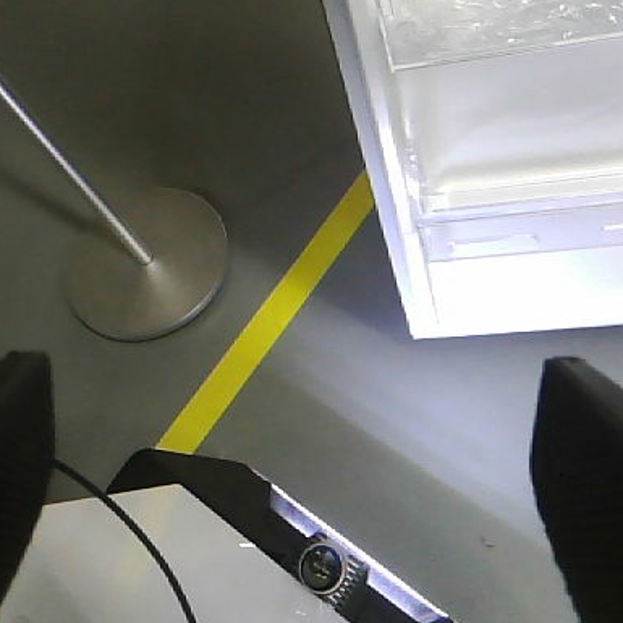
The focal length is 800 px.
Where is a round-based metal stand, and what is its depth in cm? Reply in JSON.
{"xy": [123, 298], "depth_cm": 129.3}
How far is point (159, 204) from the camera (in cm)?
137.1
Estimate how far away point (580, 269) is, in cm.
87.6
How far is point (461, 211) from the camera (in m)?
0.741
